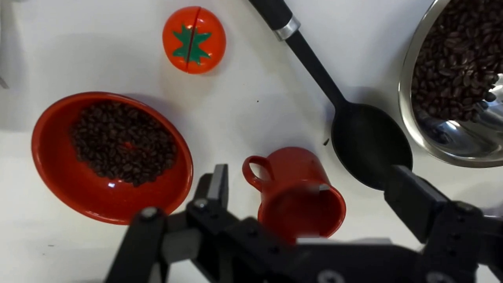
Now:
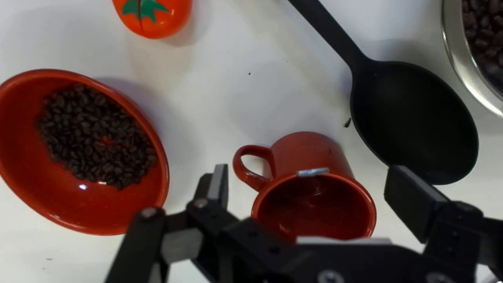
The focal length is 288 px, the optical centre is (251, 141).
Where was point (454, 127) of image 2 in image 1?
[399, 152]
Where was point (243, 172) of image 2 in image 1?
[250, 177]
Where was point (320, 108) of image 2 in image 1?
[308, 130]
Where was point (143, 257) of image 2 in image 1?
on the gripper
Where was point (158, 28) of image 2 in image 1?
[199, 67]
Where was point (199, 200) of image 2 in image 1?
on the gripper
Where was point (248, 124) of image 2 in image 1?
[251, 138]
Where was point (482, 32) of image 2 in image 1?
[420, 91]
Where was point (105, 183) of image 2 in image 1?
[122, 180]
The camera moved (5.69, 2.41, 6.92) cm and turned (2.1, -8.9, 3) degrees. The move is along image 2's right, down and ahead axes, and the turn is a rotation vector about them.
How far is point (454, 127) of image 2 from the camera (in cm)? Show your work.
Same point in image 1: (399, 152)
Lens distortion: small
With the camera's turn undone = (399, 152) rotated by (-2.1, 8.9, -3) degrees = (462, 154)
Shift in y = 154 - 127 = 27 px
Pixels from centre = 154 - 141 = 13 px
Depth = (focal length * move down - pixels from centre * move ahead) / shift = (288 * 2.41 - 13 * 6.92) / 27 = (694.08 - 89.96) / 27 = 604.12 / 27 = 22.4 cm
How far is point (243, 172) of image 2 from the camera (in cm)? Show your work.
Same point in image 1: (250, 177)
Lens distortion: small
With the camera's turn undone = (250, 177) rotated by (-2.1, 8.9, -3) degrees = (297, 187)
Shift in x = 297 - 243 = 54 px
Pixels from centre = 297 - 251 = 46 px
Depth = (focal length * move right - pixels from centre * move ahead) / shift = (288 * 5.69 - 46 * 6.92) / 54 = (1638.72 - 318.32) / 54 = 1320.4 / 54 = 24.5 cm
